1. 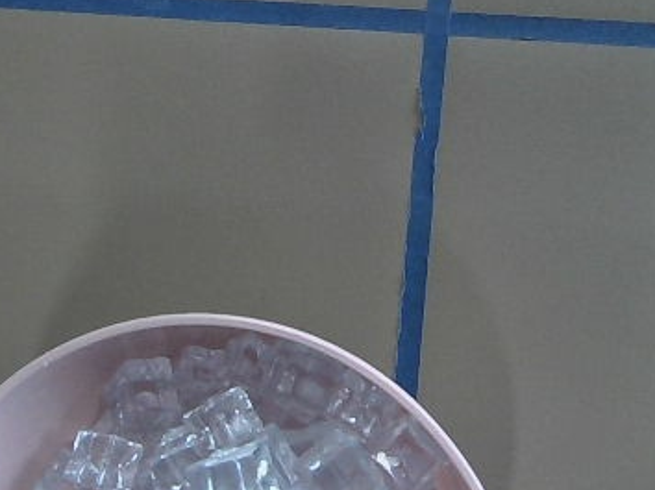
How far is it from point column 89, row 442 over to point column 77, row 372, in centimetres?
3.4 centimeters.
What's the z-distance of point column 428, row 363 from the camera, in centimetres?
36.1 centimeters.
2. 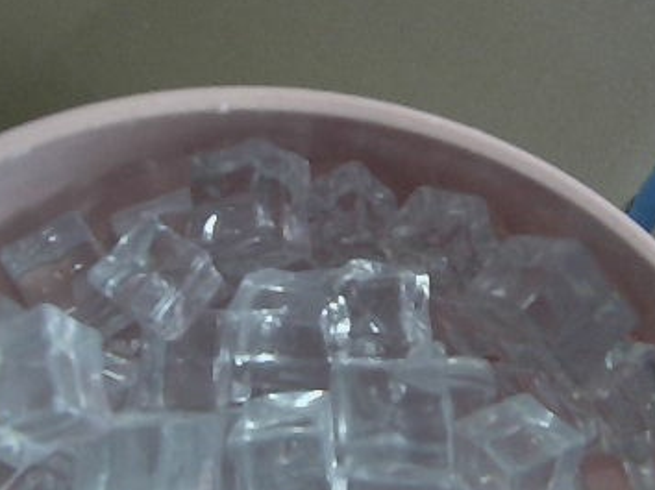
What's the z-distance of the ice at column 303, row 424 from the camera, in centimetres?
18.4 centimeters.
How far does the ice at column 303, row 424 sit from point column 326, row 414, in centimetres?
0.5 centimeters.
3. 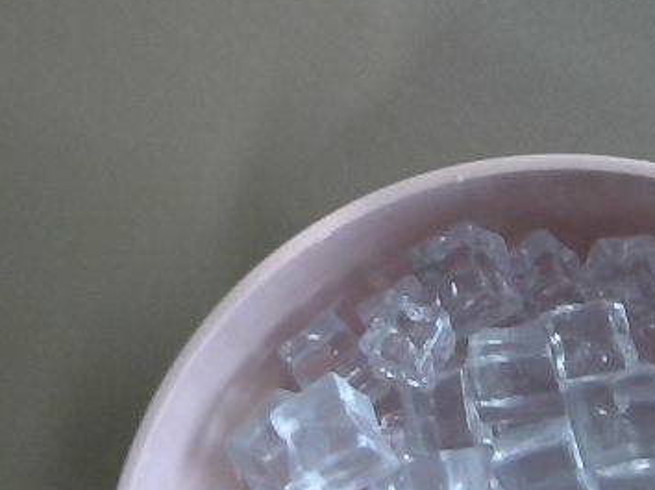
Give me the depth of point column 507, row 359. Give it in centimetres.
23.1 centimeters.
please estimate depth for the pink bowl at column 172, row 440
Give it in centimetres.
21.1 centimeters.
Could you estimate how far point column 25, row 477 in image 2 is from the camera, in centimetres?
20.2 centimeters.
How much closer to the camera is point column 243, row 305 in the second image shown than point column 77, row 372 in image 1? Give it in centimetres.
11.7 centimeters.
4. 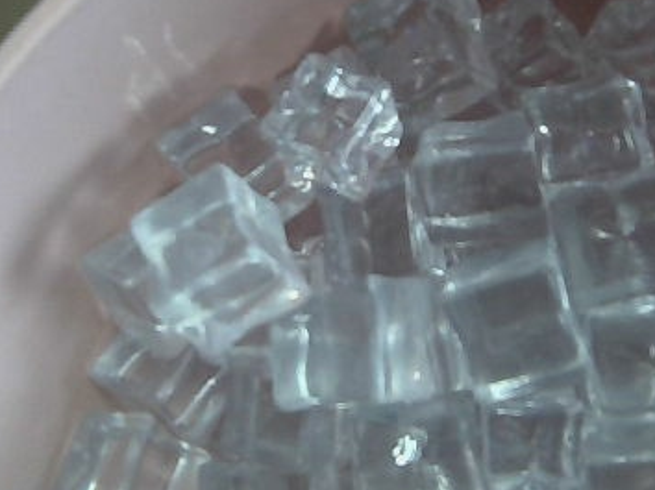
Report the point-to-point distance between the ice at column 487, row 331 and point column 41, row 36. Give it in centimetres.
9.1 centimeters.
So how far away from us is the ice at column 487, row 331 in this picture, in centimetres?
15.7 centimeters.
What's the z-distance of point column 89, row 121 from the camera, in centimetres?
14.9 centimeters.
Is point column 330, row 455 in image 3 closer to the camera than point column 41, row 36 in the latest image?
No.
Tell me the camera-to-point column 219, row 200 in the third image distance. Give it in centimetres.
29.1 centimeters.
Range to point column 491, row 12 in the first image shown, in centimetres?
35.0 centimeters.
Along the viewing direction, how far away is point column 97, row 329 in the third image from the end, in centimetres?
18.7 centimeters.
